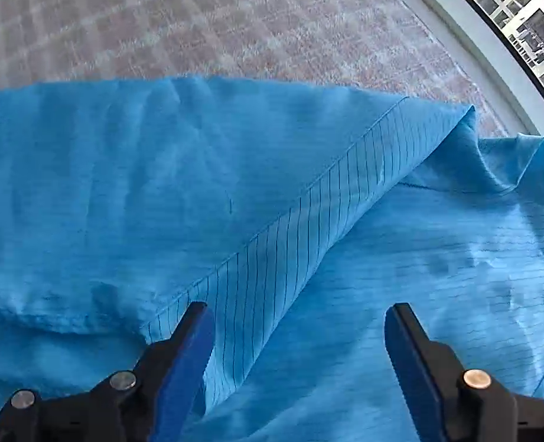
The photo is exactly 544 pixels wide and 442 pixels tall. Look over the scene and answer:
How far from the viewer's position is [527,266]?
0.229 m

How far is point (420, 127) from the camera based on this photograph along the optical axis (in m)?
0.221

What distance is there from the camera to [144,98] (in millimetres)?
216

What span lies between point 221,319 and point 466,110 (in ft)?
0.713

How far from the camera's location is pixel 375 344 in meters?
0.198

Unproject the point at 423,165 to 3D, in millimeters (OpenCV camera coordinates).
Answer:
(106, -39, 237)

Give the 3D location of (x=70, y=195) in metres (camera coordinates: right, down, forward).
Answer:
(-0.121, -0.014, 0.195)

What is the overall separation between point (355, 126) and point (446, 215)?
88 millimetres

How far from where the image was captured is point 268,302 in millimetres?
186

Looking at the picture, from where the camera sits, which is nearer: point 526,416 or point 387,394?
point 526,416

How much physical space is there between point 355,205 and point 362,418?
12.4cm

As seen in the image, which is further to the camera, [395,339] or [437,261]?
[437,261]

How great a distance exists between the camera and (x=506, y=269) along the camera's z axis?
0.225 meters

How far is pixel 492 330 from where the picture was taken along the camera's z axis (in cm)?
20.7

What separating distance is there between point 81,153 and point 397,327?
198 millimetres

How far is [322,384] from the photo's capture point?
0.613 feet

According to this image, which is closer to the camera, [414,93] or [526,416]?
[526,416]

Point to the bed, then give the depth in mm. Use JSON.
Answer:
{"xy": [120, 22], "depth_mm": 242}
